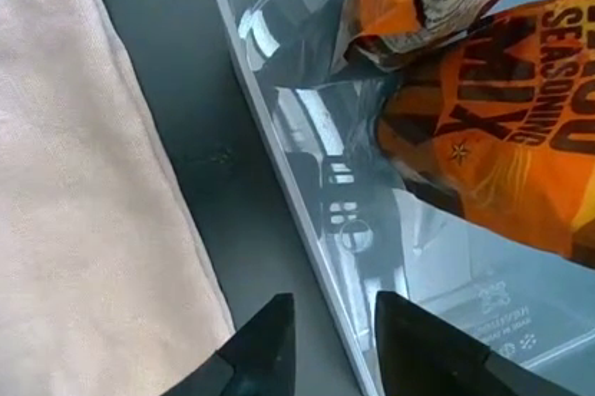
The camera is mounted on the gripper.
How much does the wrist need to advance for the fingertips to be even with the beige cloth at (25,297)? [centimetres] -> ~4.1 cm.
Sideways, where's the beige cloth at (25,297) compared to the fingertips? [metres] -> 0.097 m to the left.
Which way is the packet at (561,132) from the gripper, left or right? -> Right.
